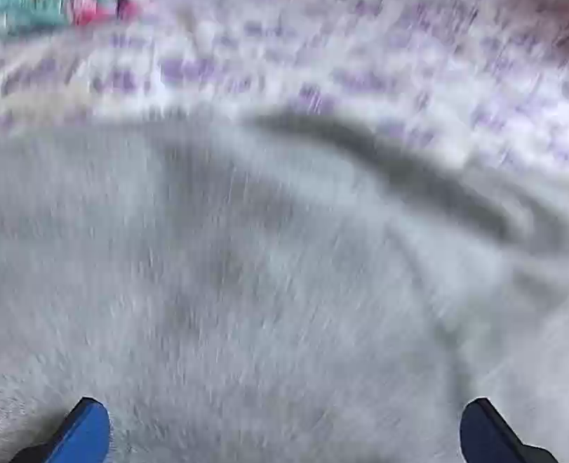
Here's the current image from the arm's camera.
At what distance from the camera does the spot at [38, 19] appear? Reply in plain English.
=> Measured from the camera, the spot at [38, 19] is 0.441m away.
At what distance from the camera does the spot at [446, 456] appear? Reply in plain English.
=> Measured from the camera, the spot at [446, 456] is 0.120m away.
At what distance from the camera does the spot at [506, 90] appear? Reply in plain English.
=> Measured from the camera, the spot at [506, 90] is 0.451m away.
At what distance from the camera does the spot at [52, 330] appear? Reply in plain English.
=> Measured from the camera, the spot at [52, 330] is 0.127m away.
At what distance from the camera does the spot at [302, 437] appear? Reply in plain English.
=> Measured from the camera, the spot at [302, 437] is 0.122m away.
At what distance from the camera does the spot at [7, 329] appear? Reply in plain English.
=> Measured from the camera, the spot at [7, 329] is 0.120m away.
